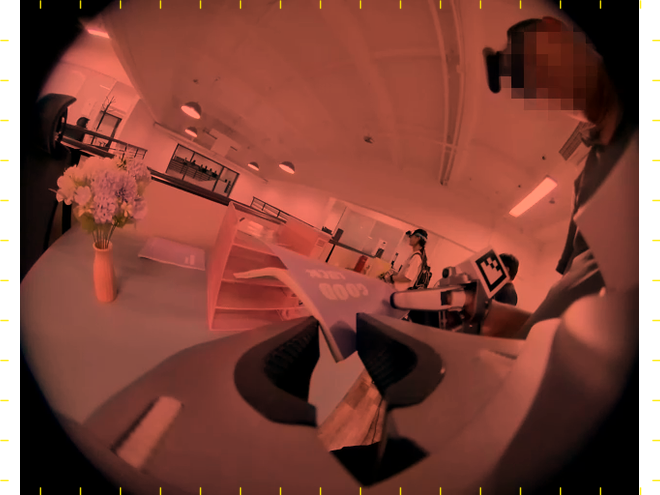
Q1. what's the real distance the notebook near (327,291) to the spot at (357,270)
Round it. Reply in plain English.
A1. Between the notebook near (327,291) and the spot at (357,270), the distance is 7ft.

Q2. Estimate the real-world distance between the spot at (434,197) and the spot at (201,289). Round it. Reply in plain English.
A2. The estimated distance from the spot at (201,289) to the spot at (434,197) is 14ft.

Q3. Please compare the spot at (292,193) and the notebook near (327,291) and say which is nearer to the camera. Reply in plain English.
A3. Of the spot at (292,193) and the notebook near (327,291), the camera is closer to the notebook near (327,291).

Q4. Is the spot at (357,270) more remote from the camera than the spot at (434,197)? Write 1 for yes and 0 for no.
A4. 0

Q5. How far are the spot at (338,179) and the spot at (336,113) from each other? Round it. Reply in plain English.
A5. A straight line from the spot at (338,179) to the spot at (336,113) would be 6ft long.

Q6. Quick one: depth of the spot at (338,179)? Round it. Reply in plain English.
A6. Seen from the camera, the spot at (338,179) lies at a depth of 14ft.

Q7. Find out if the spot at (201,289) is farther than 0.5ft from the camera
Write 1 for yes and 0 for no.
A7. 1

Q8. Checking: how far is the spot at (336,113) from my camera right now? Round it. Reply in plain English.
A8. In camera coordinates, the spot at (336,113) has a depth of 9ft.

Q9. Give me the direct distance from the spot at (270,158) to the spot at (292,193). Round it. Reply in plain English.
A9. The direct distance between the spot at (270,158) and the spot at (292,193) works out to 7ft.

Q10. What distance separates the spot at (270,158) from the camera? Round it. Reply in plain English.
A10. The distance from the camera to the spot at (270,158) is 18ft.

